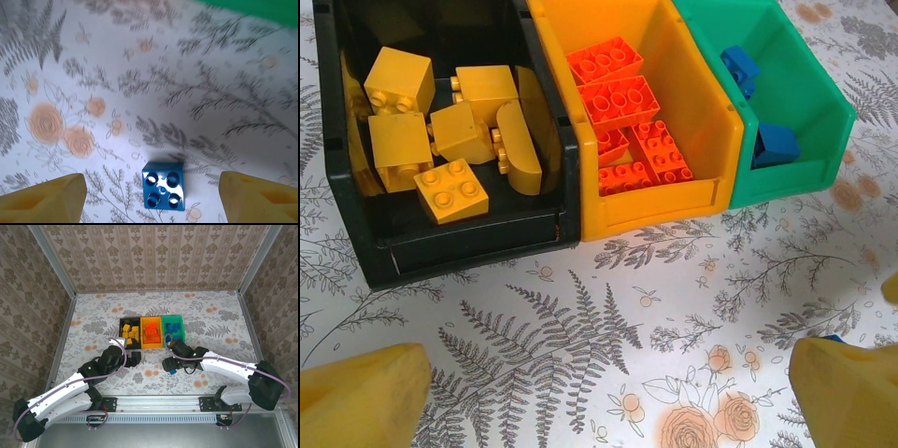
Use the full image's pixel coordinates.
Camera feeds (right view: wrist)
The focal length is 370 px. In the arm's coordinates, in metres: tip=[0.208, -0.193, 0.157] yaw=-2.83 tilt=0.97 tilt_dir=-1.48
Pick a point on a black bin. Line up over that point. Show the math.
Black bin: pixel (468, 238)
Going straight down, the gripper lands at: (536, 389)
Error right in the image ~ -0.049 m
Error up in the image ~ 0.074 m
Image right, in the arm's axes = (cos(yaw), sin(yaw)) = (cos(-2.83), sin(-2.83)) = (-0.952, -0.307)
Image up, in the arm's axes = (-sin(yaw), cos(yaw)) = (0.307, -0.952)
Move = error right * image right + error up * image up = -0.049 * (-0.952, -0.307) + 0.074 * (0.307, -0.952) = (0.069, -0.055) m
New position = tip + move = (0.208, -0.193) + (0.069, -0.055) = (0.277, -0.248) m
Distance to move = sqrt(0.069**2 + (-0.055)**2) = 0.088 m
Lined up already (within 0.02 m)? 0.088 >= 0.02, so no
